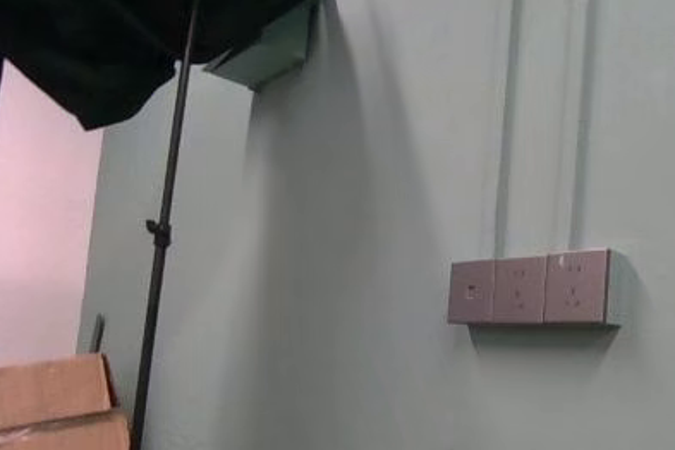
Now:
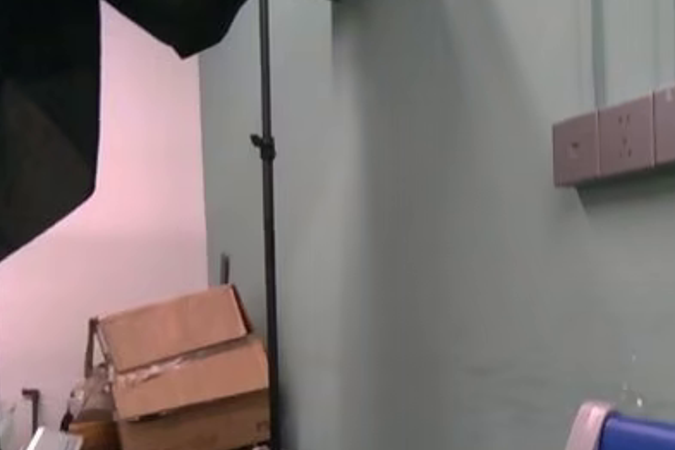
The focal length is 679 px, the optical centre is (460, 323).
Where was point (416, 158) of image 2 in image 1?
[316, 263]
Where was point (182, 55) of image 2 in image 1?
[87, 127]
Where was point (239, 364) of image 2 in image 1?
[97, 441]
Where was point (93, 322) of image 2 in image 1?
out of view
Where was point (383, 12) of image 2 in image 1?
[303, 116]
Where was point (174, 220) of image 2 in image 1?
[50, 272]
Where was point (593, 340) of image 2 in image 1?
out of view
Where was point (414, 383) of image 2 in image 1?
out of view
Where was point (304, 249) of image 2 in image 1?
[188, 329]
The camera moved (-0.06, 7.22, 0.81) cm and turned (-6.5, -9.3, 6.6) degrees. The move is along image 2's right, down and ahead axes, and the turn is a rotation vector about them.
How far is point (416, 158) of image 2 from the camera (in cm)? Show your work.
Match in image 1: (316, 263)
Lens distortion: small
Without the rotation = (316, 263) rotated by (6.5, 9.3, -6.6) degrees = (417, 197)
Disparity in y = 197 − 158 = 39 px
Pixels from centre = 197 − 323 = -126 px
Depth = (focal length × move down − pixels from centre × move ahead) / disparity = (679 × 7.22 − (-126) × 0.81) / 39 = (4902.38 − (-102.06)) / 39 = 5004.44 / 39 = 128.3 cm
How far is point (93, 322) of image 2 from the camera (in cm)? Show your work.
Match in image 1: out of view, so can't triangulate
Depth by eye ≈ 172.9 cm
